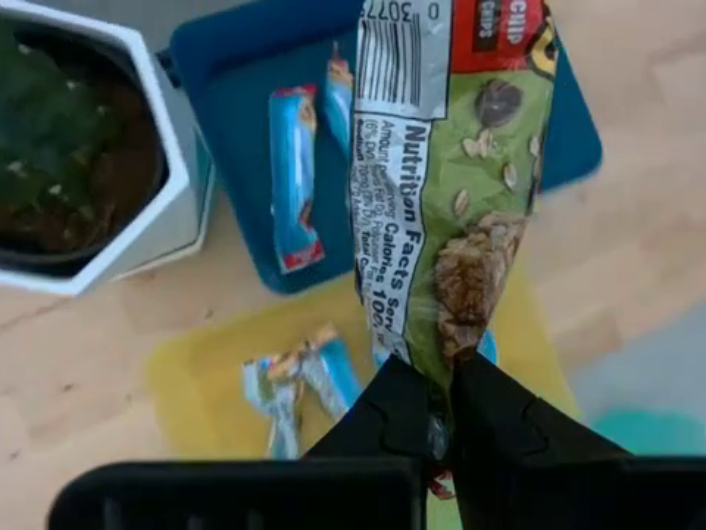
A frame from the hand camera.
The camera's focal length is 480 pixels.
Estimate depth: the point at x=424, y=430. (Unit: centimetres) 6.5 cm from the camera.
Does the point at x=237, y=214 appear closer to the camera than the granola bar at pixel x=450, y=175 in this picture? No
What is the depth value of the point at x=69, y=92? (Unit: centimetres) About 20.6 cm.
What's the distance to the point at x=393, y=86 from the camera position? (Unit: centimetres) That's 7.7 cm.
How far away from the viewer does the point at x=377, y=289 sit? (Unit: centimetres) Depth: 8.7 cm.
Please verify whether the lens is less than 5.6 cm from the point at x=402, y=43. No
